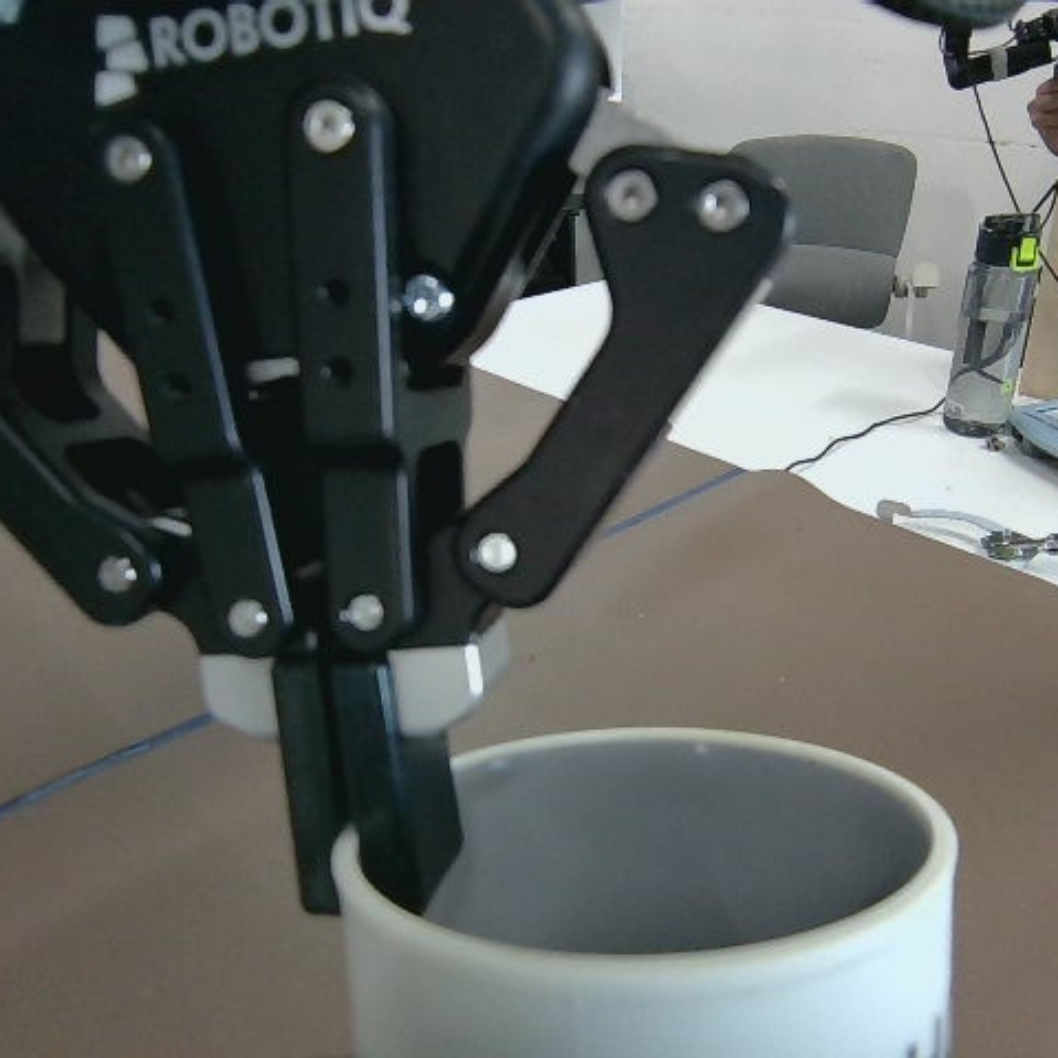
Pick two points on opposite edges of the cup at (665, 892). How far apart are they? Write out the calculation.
True size ~ 7.1 cm
Endpoints: (340, 892), (951, 892)
Apparent size = 951 - 340 = 611 px
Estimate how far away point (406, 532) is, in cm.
13.3
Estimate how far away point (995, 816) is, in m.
0.47
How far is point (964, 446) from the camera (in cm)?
110.1
